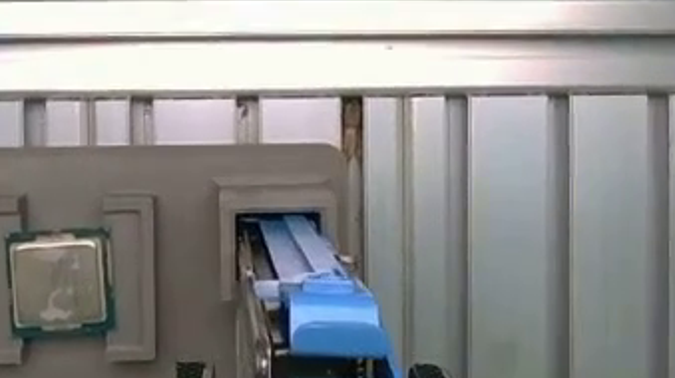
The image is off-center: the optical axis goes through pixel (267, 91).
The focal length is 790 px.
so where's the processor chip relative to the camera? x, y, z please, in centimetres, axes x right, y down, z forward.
[-7.2, 6.8, 27.5]
